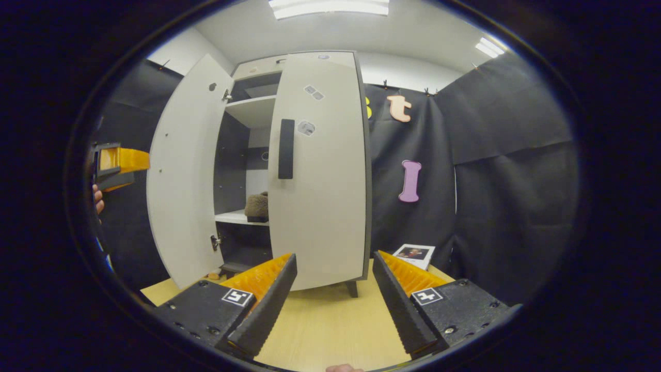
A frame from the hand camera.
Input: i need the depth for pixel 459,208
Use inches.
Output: approx. 33.0in
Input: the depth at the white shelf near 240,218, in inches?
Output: approx. 18.3in
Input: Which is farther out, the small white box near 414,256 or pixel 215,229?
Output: the small white box near 414,256
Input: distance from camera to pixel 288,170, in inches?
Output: approx. 13.8in
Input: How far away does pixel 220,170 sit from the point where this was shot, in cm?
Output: approx. 49.4cm
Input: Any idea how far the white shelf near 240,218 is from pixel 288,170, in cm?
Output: approx. 27.3cm
